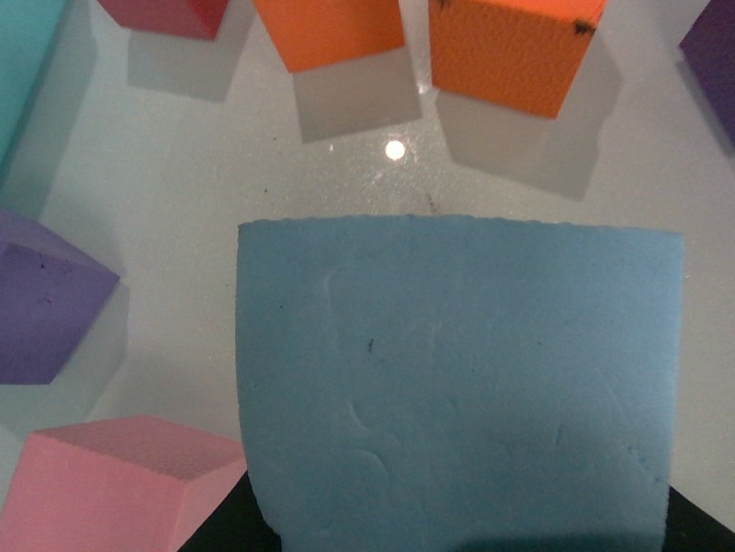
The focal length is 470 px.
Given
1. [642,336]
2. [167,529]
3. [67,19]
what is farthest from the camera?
[67,19]

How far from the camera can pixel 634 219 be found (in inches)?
7.94

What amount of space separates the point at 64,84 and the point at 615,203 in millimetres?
302

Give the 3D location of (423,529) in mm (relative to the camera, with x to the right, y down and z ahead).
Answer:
(7, 32, 58)

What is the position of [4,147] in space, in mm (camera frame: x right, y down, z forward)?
(-201, -71, 258)

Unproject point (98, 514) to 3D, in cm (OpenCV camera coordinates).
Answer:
(-8.4, 7.5, 14.4)

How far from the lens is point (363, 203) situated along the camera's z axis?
223mm

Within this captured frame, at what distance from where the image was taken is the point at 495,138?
21.9cm

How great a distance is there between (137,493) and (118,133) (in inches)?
7.67

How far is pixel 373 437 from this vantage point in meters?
0.060

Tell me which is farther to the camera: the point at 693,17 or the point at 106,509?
the point at 693,17

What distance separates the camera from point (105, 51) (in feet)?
0.883

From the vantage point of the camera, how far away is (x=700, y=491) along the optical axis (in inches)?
6.98

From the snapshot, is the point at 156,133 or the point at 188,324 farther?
the point at 156,133

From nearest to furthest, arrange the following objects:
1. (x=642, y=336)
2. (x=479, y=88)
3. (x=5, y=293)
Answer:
(x=642, y=336), (x=5, y=293), (x=479, y=88)

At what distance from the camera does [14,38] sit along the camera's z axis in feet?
0.831

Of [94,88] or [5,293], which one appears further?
[94,88]

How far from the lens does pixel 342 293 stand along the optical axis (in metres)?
0.061

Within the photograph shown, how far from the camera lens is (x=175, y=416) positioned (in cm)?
21.3

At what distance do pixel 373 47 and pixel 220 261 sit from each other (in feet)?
0.426

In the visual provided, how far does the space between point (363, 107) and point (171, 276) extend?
0.127m

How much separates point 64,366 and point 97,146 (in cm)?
11.9

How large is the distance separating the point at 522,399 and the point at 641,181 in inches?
7.35
